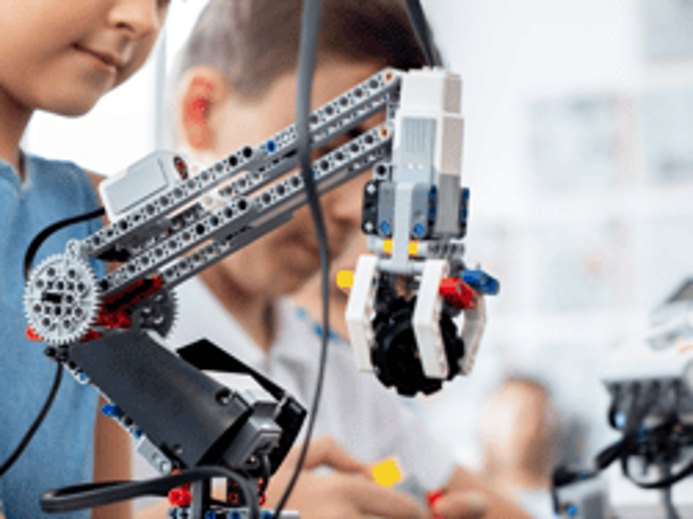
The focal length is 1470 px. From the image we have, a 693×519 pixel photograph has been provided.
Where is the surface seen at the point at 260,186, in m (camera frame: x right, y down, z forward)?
(-0.04, -0.03, 0.67)

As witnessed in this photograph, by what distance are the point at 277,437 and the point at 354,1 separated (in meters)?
0.49

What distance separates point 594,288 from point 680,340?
9.35 ft

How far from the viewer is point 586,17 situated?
3.92 meters

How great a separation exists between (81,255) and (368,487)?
0.41m

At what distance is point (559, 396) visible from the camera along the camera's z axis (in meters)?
3.48

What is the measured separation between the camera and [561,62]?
3936 millimetres

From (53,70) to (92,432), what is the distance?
23cm

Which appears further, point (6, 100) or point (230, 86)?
point (230, 86)

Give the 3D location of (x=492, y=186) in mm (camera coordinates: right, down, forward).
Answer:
(387, -196, 3966)

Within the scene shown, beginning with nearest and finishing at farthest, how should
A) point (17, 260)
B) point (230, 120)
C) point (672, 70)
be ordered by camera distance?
point (17, 260) < point (230, 120) < point (672, 70)

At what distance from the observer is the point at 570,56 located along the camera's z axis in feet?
12.9

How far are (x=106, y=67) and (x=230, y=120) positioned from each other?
0.41 m

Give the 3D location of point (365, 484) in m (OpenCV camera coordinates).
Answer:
(0.01, 0.16, 1.05)

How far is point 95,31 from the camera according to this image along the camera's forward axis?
2.72 ft

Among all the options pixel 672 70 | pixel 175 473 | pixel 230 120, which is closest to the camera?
pixel 175 473

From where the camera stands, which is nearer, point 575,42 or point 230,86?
point 230,86

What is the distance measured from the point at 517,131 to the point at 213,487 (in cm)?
332

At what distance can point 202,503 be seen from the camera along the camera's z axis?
2.27 feet

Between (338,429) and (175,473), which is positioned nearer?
(175,473)

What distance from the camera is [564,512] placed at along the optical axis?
1.12m

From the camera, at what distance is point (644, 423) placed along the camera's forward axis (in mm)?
1039

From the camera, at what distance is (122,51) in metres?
0.84
